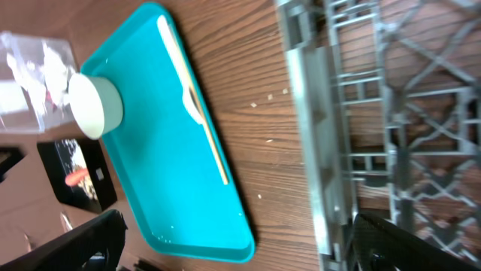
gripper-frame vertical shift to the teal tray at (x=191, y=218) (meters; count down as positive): 0.250
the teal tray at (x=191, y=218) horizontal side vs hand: left
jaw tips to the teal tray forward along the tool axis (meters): 0.265
